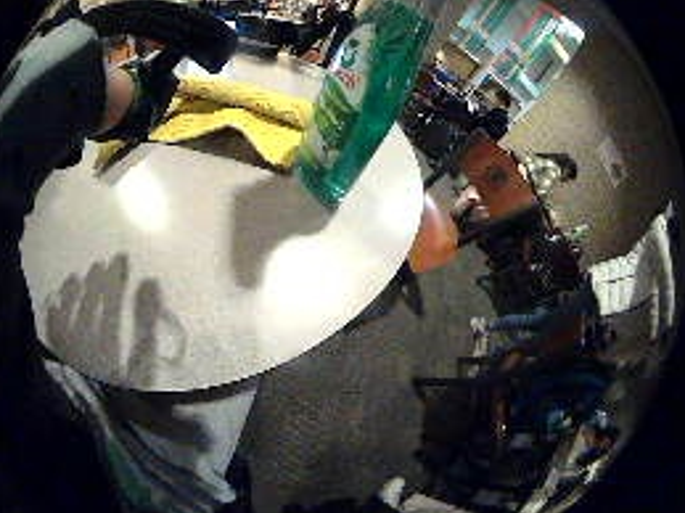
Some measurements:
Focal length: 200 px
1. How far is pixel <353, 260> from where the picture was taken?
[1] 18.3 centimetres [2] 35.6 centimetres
1
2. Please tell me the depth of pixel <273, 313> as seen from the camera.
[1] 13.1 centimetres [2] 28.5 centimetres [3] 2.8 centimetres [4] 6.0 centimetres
1
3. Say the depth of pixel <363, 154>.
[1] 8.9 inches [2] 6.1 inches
2
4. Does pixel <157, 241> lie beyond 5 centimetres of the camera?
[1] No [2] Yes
2
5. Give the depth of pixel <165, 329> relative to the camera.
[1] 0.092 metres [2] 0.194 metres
1
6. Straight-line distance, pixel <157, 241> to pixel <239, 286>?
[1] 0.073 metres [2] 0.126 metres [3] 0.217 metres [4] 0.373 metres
1
